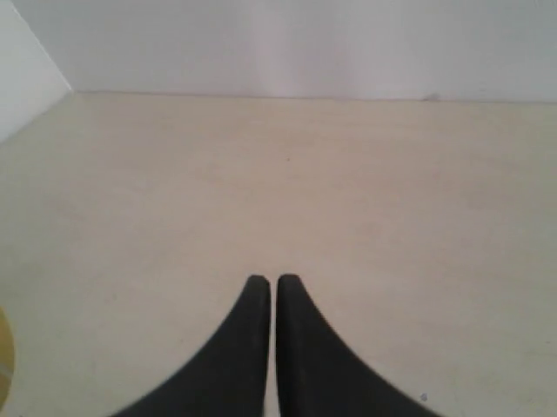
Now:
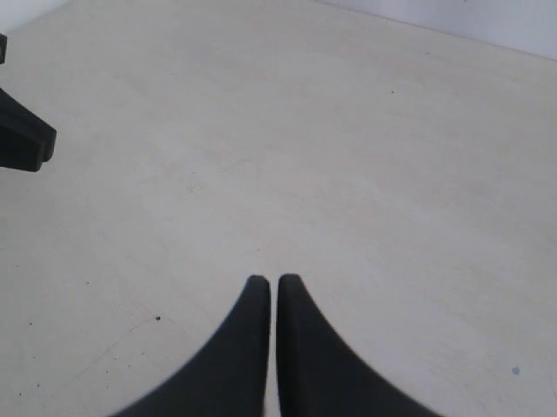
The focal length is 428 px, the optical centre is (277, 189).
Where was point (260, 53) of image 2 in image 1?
[168, 151]
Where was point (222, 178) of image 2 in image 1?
[137, 278]
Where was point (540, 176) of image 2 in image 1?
[414, 204]
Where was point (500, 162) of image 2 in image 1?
[380, 199]
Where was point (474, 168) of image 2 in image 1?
[358, 210]
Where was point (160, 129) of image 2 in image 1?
[78, 245]
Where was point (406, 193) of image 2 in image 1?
[303, 248]
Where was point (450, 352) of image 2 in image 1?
hidden
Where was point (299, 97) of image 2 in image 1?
[205, 183]
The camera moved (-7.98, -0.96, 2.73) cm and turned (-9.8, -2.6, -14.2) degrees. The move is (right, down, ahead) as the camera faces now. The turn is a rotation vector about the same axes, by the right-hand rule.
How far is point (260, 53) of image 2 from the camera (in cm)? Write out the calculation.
Match in image 1: (168, 151)
Lens distortion: small
Without the rotation = (168, 151) rotated by (9.8, 2.6, 14.2) degrees = (207, 53)
Disparity in x = 207 - 260 = -53 px
Pixels from centre = 207 - 277 = -70 px
Depth = (focal length * move right - pixels from centre * move ahead) / disparity = (428 * (-7.98) - (-70) * 2.73) / (-53) = (-3415.44 - (-191.1)) / (-53) = -3224.34 / (-53) = 60.8 cm
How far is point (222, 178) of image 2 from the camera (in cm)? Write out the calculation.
Match in image 1: (137, 278)
Lens distortion: small
Without the rotation = (137, 278) rotated by (9.8, 2.6, 14.2) degrees = (152, 170)
Disparity in x = 152 - 222 = -70 px
Pixels from centre = 152 - 277 = -125 px
Depth = (focal length * move right - pixels from centre * move ahead) / disparity = (428 * (-7.98) - (-125) * 2.73) / (-70) = (-3415.44 - (-341.25)) / (-70) = -3074.19 / (-70) = 43.9 cm
